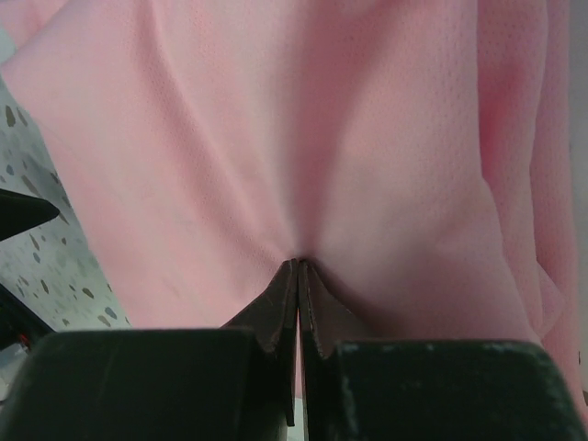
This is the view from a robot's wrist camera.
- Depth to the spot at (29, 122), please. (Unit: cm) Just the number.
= 24.8
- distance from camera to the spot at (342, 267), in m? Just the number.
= 0.125
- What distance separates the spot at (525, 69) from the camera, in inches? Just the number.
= 3.3
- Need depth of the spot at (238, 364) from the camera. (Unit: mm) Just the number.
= 34
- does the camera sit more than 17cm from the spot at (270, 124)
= No
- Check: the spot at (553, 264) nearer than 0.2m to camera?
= Yes
